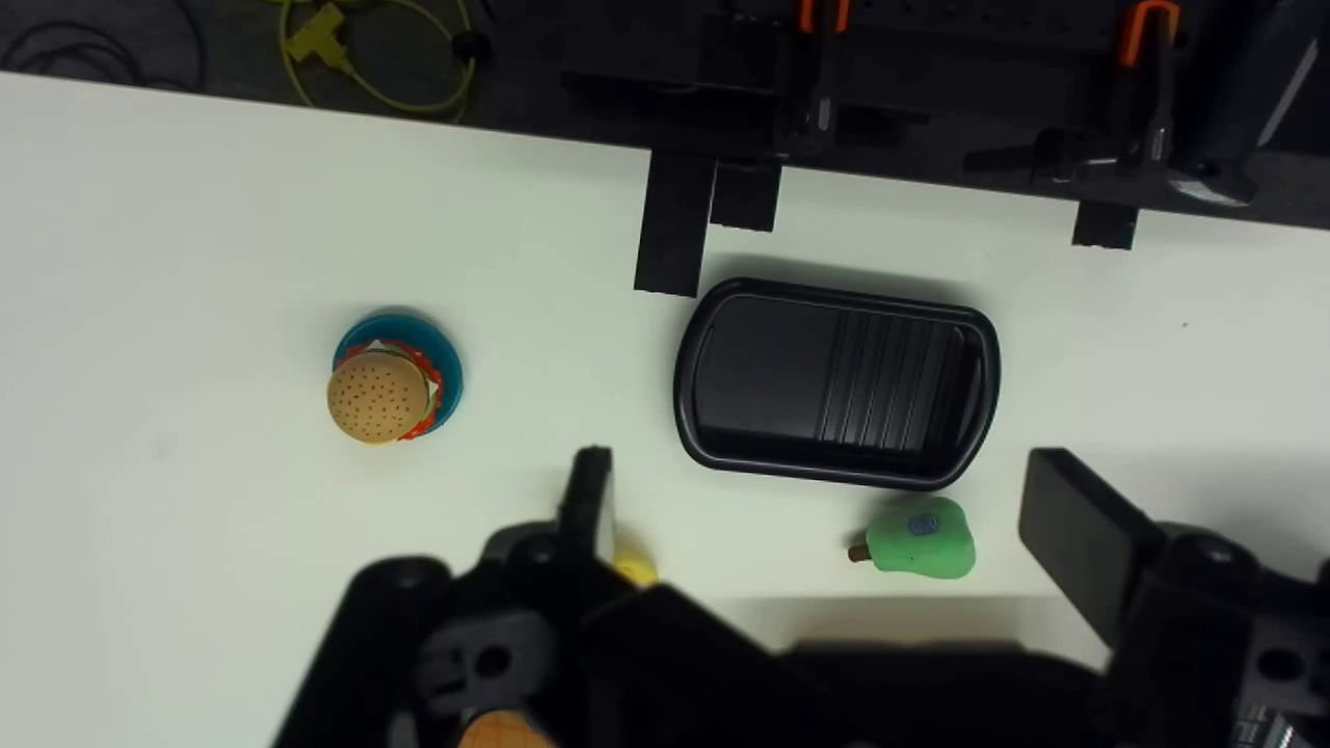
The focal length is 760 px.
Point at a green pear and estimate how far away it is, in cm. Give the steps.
Location: (926, 539)
Edge pixels: (865, 527), (973, 542)
Apparent size = √((973 − 865)² + (542 − 527)²) = 109 px
Physical size ≈ 8.4 cm
Distance from the camera = focal length × physical size / apparent size = 760 × 8.4 / 109 = 58.6 cm
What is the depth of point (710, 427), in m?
0.63
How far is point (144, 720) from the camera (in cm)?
66.5
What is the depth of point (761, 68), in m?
0.50
